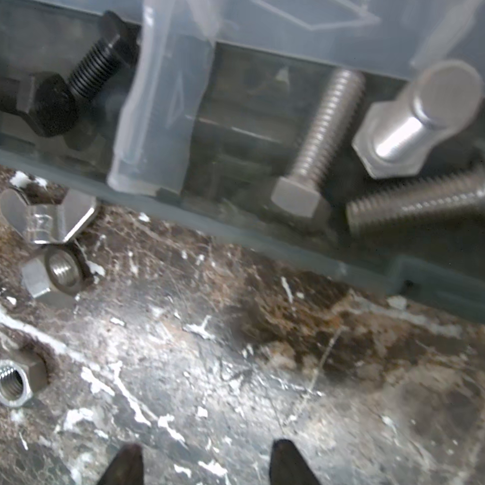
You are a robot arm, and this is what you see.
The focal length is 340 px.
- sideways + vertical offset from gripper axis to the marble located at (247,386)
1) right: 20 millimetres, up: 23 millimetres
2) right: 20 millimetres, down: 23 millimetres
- 2)
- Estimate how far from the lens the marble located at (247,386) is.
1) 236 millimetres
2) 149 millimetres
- 2)
